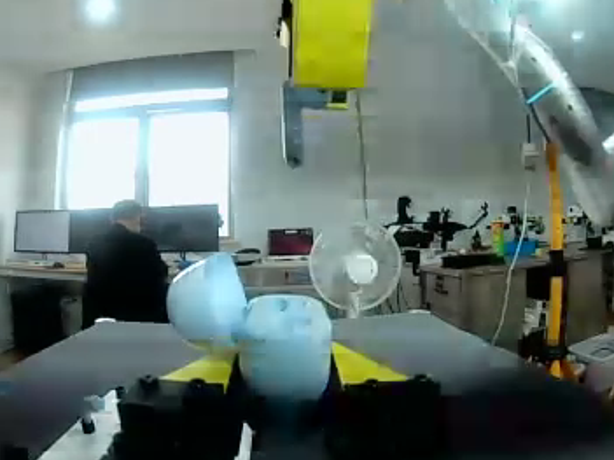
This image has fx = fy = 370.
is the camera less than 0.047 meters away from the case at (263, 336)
no
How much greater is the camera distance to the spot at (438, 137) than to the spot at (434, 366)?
Close to 2.5 meters.
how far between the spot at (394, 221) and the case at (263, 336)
Close to 2.9 meters.
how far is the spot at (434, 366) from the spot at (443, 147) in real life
roughly 2.8 meters
